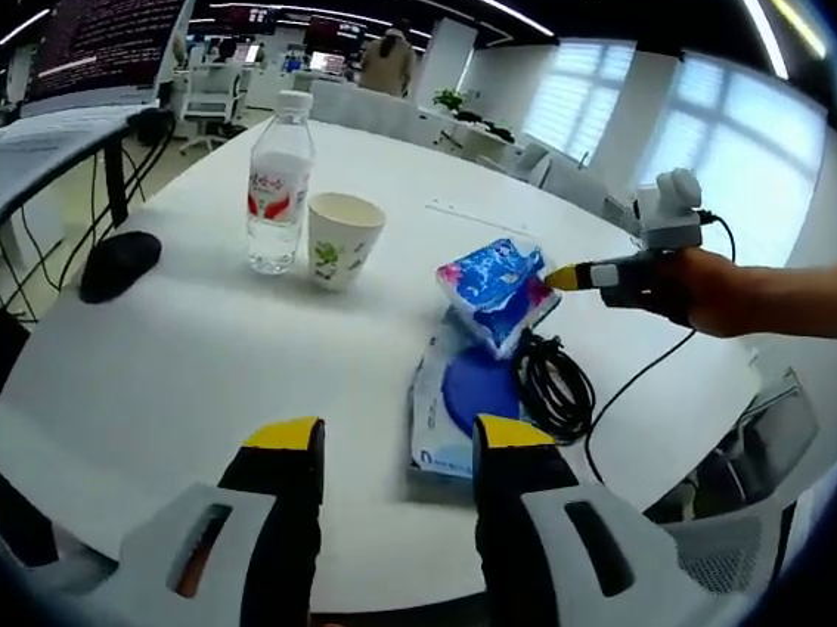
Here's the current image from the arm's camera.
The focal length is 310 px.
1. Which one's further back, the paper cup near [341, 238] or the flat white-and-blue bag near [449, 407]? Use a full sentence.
Between the flat white-and-blue bag near [449, 407] and the paper cup near [341, 238], the one that lies farther from the camera is the paper cup.
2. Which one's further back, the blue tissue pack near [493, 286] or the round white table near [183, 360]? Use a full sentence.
Between the round white table near [183, 360] and the blue tissue pack near [493, 286], the one that lies farther from the camera is the blue tissue pack.
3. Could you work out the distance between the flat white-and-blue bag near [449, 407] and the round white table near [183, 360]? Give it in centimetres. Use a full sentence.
Taking depth into account, the flat white-and-blue bag near [449, 407] and the round white table near [183, 360] are 20.6 cm apart.
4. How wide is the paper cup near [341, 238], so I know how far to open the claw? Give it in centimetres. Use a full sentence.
The true width of the paper cup near [341, 238] is 6.2 cm.
